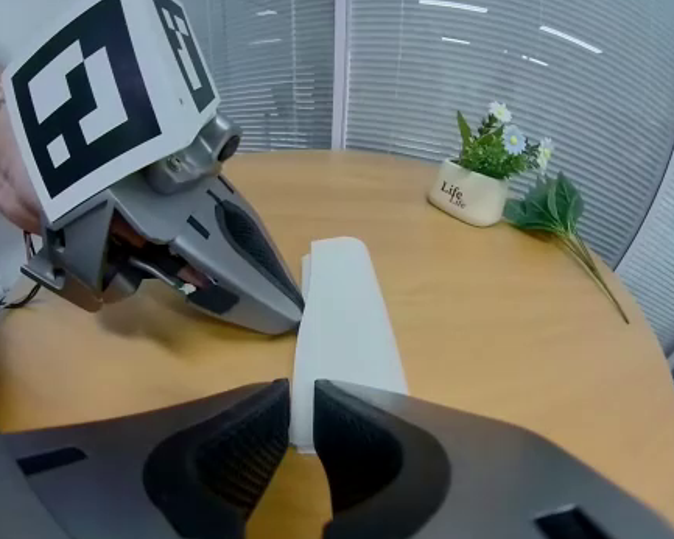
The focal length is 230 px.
what is distance of the point at x=399, y=158 to the camera
Use m. Return JSON.

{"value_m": 0.683}

hey which is further back, the point at x=441, y=340 or the point at x=517, y=248
Return JSON.

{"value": "point at x=517, y=248"}

Is the point at x=145, y=340 in excess of 0.35 meters from the lens? Return JSON.

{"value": false}

Depth estimate for the point at x=436, y=142, please. Use m. Return JSON.

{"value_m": 0.656}

